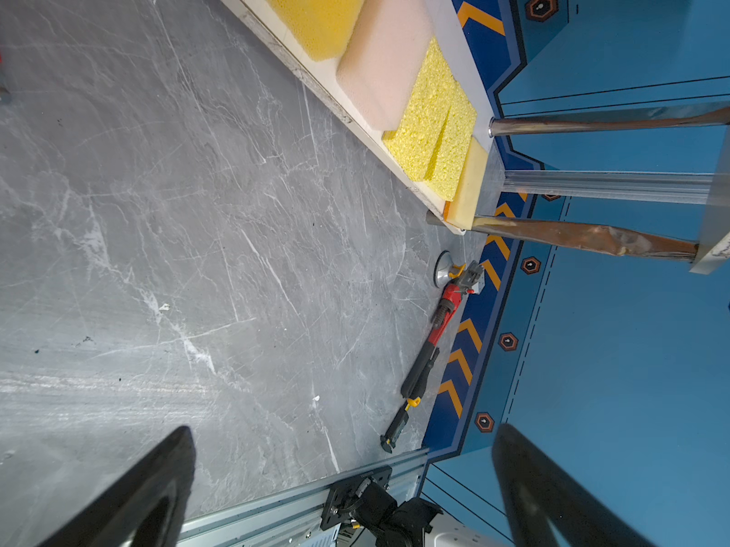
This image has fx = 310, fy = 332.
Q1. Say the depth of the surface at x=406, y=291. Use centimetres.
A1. About 56.4 centimetres.

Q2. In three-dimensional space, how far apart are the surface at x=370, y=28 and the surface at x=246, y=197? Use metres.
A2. Around 0.170 metres, point to point.

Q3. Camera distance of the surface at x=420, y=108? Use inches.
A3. It's roughly 13.2 inches from the lens.

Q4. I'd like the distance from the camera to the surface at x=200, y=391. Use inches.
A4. Looks like 11.4 inches.

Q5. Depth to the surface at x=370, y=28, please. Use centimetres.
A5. About 24.3 centimetres.

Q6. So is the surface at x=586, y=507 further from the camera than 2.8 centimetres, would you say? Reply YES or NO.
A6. YES.

